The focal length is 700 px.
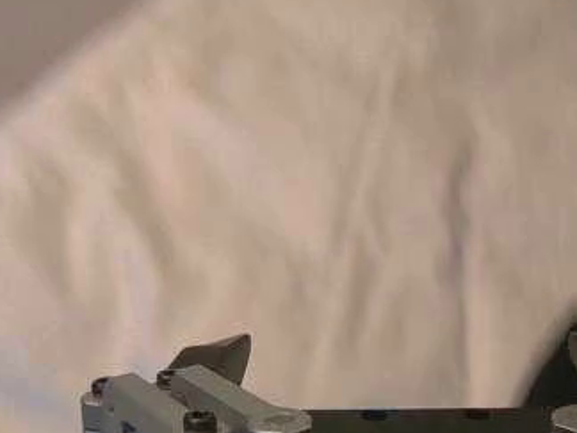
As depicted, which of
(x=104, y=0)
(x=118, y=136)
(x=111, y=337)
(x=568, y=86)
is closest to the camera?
(x=111, y=337)

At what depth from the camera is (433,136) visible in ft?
2.083

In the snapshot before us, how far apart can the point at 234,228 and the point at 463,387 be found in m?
0.191

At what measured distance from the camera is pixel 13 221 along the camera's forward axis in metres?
0.475

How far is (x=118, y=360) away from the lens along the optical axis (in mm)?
407

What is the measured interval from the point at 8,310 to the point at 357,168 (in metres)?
0.276

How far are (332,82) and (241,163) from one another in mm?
173

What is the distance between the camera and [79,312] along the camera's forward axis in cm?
42.7

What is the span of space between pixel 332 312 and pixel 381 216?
0.113 metres

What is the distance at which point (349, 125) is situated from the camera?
618 millimetres

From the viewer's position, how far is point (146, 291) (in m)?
0.445

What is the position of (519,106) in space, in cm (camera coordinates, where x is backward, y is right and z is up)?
(-73.1, 24.9, 11.9)

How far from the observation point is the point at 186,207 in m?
0.514

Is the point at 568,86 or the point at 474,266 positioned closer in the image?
the point at 474,266

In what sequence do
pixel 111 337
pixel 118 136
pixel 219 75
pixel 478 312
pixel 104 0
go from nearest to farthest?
pixel 111 337 < pixel 478 312 < pixel 118 136 < pixel 219 75 < pixel 104 0

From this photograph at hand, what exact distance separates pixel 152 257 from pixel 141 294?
34 mm

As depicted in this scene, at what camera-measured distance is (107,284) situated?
446 millimetres

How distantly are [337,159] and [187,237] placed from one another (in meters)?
0.151

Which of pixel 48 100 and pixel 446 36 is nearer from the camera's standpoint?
pixel 48 100

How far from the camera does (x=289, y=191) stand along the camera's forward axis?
54.1 centimetres

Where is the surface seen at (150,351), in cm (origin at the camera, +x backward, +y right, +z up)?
(-41.0, -7.7, -7.6)

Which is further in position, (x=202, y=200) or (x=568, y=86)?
(x=568, y=86)

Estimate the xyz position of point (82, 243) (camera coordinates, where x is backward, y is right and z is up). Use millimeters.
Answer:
(-470, -131, -17)
